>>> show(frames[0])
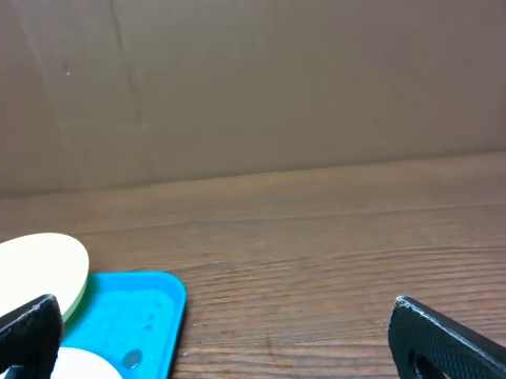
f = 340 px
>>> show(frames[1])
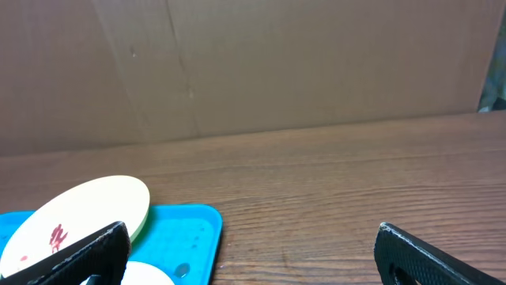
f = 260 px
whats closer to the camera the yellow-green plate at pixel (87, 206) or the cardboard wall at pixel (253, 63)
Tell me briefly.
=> Pretty sure it's the yellow-green plate.
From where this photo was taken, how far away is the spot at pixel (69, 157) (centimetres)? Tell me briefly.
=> Roughly 64.9 cm.
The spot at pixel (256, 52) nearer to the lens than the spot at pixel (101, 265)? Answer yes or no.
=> no
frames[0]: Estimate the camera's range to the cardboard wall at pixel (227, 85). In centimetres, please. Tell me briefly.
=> About 56.4 cm from the camera.
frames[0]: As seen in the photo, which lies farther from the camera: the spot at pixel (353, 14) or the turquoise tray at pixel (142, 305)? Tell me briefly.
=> Looks like the spot at pixel (353, 14).
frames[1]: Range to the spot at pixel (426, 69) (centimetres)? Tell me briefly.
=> About 55.1 cm from the camera.
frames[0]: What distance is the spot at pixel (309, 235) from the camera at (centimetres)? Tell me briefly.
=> That's 44.6 cm.
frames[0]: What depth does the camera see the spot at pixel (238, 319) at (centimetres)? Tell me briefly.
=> 32.9 cm or so.
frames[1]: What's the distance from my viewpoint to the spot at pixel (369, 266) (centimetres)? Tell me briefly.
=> Approximately 27.5 cm.
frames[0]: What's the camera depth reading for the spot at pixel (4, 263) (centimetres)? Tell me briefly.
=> The spot at pixel (4, 263) sits about 39.2 cm away.
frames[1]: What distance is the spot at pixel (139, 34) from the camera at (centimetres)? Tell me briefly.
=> Looks like 54.4 cm.
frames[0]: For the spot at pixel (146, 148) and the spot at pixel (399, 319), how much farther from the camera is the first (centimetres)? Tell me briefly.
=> 51.7 cm, approximately.
